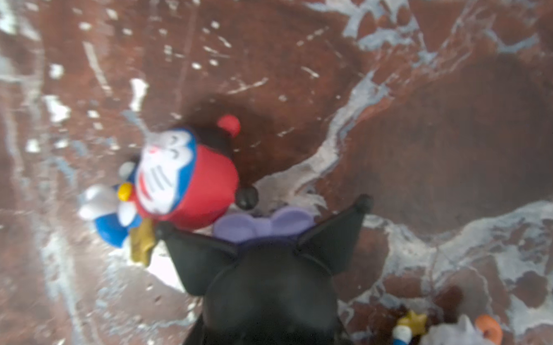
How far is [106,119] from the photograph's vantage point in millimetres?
92

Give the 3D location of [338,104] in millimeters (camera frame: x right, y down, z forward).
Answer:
(21, -22, 94)

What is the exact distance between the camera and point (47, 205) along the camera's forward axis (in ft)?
0.319

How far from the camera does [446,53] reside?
9.2 cm

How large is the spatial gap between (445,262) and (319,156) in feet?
0.198

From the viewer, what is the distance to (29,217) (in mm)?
98

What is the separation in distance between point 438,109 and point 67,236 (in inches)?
5.41

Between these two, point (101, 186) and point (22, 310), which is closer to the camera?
point (101, 186)

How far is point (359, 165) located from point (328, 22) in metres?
0.046

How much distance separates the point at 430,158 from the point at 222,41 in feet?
0.262

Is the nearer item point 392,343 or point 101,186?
point 101,186

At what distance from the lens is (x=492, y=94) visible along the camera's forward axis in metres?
0.095

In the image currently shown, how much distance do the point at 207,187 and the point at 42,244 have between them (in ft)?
0.245

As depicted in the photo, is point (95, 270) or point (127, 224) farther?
point (95, 270)

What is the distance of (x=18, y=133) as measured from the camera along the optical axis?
92mm

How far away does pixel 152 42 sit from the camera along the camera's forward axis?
8.7 centimetres

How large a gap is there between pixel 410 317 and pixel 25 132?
0.151m

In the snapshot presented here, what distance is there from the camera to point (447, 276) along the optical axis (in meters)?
0.109

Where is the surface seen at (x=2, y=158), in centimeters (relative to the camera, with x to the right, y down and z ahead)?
(-9.6, -0.5, 9.3)

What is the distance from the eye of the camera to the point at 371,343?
11.3cm

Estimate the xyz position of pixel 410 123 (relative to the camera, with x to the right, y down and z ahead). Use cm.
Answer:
(4.5, -1.6, 9.6)
